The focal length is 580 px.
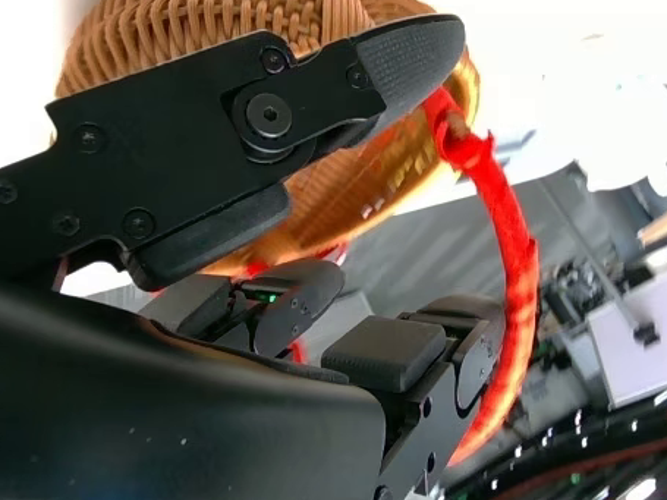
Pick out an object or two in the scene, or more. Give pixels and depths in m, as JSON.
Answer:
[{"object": "basket", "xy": [204, 5], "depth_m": 0.191}]

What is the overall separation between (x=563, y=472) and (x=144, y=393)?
5.179 meters

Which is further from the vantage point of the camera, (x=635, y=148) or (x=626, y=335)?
(x=626, y=335)

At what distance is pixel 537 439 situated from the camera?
468.4cm

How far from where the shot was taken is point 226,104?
0.085m

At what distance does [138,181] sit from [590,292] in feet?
15.288

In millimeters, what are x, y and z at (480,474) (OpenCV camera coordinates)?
(1224, 1873, 4743)

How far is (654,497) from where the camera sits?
414.8cm

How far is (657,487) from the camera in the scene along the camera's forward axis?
4181 millimetres

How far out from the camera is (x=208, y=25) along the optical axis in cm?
19.3

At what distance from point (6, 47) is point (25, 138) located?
0.207 feet

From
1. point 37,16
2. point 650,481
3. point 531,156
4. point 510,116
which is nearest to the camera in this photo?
point 37,16

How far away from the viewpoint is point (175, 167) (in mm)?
79

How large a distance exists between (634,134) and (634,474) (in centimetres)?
481.4

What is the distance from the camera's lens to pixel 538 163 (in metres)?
0.650

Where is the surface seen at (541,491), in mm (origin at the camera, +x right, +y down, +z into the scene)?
(1684, 1961, 4550)

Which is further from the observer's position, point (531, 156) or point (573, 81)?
point (531, 156)

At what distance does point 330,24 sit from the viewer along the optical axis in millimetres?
193
